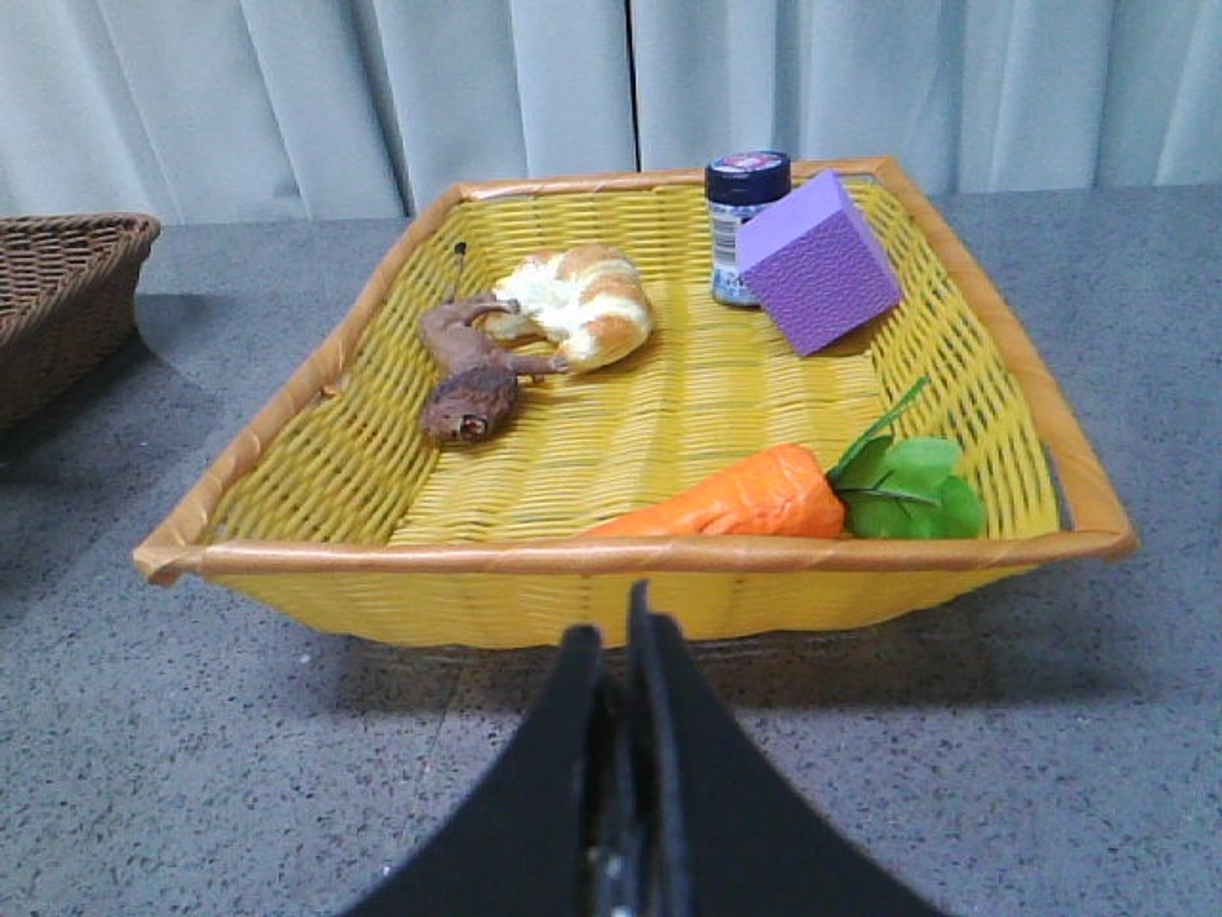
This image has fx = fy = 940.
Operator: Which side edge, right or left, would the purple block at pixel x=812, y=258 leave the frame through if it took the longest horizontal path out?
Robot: left
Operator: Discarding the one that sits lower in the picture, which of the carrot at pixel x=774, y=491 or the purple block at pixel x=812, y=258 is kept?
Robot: the purple block
